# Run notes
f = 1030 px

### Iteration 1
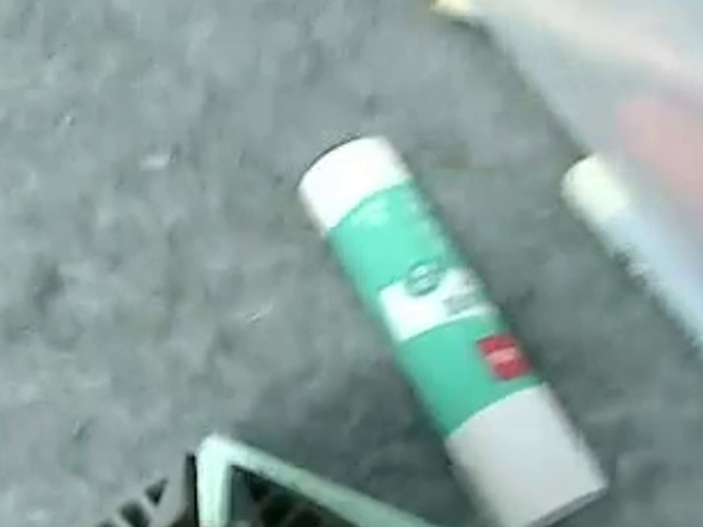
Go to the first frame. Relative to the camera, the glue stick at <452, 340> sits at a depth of 186 mm.

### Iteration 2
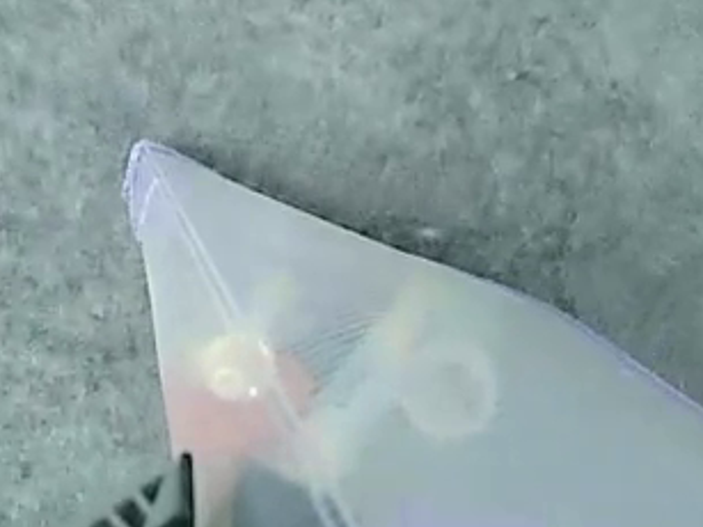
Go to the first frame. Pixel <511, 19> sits 241 mm from the camera.
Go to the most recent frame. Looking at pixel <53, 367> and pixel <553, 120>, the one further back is pixel <553, 120>.
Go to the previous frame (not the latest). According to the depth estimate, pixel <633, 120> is 227 mm from the camera.
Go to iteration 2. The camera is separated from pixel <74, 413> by 272 mm.
